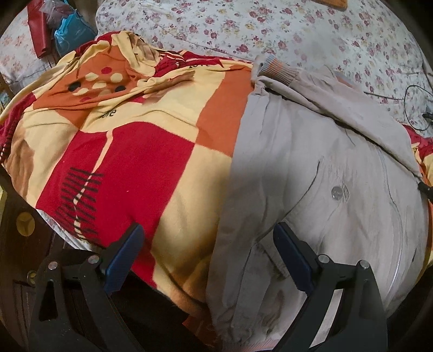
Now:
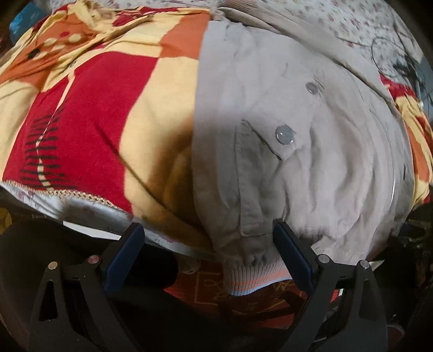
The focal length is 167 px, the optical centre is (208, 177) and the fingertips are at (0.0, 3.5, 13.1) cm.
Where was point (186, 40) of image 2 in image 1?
[222, 127]
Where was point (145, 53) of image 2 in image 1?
[182, 133]
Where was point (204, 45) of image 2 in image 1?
[239, 139]
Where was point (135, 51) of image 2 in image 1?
[173, 129]
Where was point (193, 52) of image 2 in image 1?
[228, 148]
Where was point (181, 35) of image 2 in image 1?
[219, 116]
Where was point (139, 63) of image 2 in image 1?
[176, 146]
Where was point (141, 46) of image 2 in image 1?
[179, 123]
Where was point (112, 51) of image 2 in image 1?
[150, 122]
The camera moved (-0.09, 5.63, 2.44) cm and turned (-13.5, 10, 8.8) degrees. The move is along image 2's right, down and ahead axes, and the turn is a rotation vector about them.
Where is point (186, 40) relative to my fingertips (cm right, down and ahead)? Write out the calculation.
Match in image 1: (222, 127)
Lens distortion: too large to triangulate
Depth by eye ≈ 15.6 cm
Right of the camera ≈ -2.8 cm
Down from the camera ≈ -17.2 cm
From the fingertips = (right, down, depth) - fingertips = (-2.8, -17.2, 15.6) - (0.0, 3.5, 13.1) = (-2.8, -20.7, 2.5) cm
Would the fingertips close on that exact spot? no
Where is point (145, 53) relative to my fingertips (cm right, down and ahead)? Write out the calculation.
Match in image 1: (182, 133)
Lens distortion: too large to triangulate
Depth by eye ≈ 14.5 cm
Right of the camera ≈ -7.4 cm
Down from the camera ≈ -14.5 cm
From the fingertips = (right, down, depth) - fingertips = (-7.4, -14.5, 14.5) - (0.0, 3.5, 13.1) = (-7.4, -18.0, 1.4) cm
Would the fingertips close on that exact spot? no
